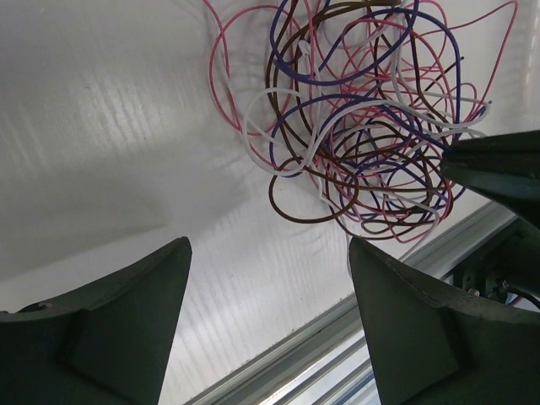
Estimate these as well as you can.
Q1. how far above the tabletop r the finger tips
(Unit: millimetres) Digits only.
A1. 33

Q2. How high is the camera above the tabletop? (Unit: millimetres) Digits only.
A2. 152

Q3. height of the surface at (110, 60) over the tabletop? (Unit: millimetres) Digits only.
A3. 0

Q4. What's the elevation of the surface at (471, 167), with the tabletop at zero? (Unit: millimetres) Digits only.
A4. 89

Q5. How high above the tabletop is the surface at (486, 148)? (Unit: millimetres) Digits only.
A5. 91

